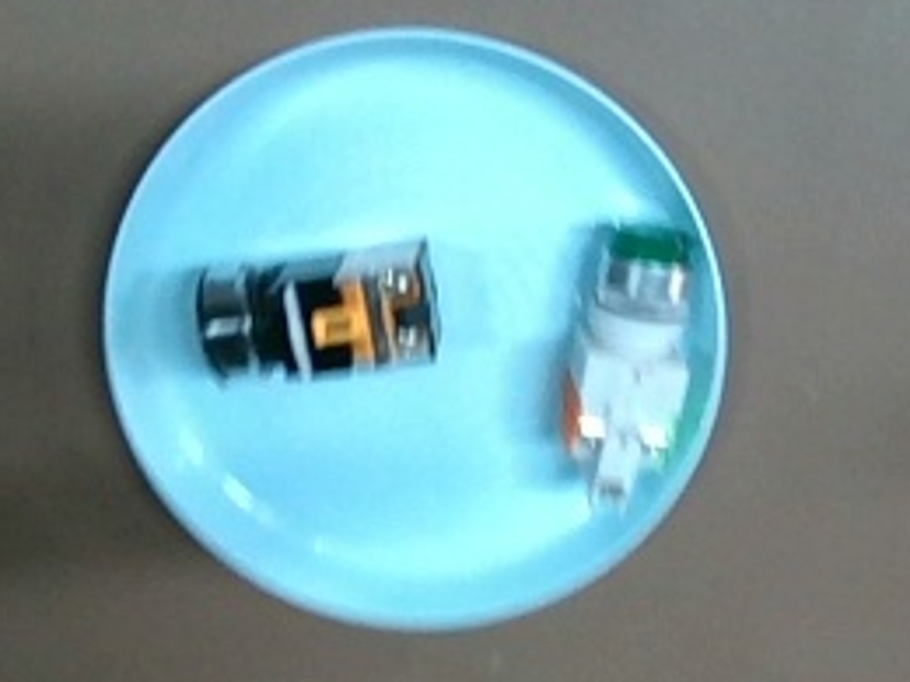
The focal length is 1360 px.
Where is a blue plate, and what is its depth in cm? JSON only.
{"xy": [400, 498], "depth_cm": 44.0}
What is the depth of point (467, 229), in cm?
40.4
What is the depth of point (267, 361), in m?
0.393
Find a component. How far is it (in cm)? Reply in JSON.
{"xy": [355, 313], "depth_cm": 38.2}
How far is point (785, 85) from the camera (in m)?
0.389
